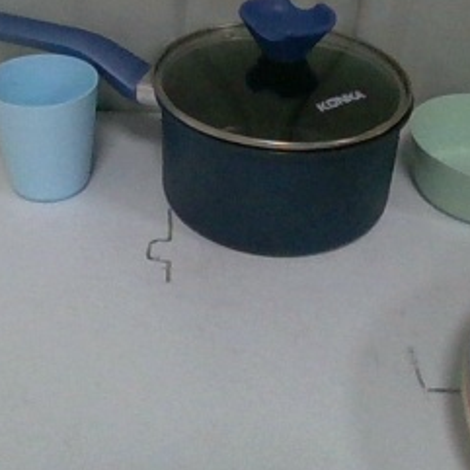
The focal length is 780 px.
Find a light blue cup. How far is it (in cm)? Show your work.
Location: (45, 129)
Opposite edges: (39, 55), (39, 199)
Size in pixels = 199 - 55 = 144 px
Actual size ≈ 10.3 cm
Depth = focal length * actual size / size in pixels = 780 * 10.3 / 144 = 55.8 cm
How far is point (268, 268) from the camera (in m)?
0.497
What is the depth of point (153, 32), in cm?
59.1
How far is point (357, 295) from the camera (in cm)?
47.7
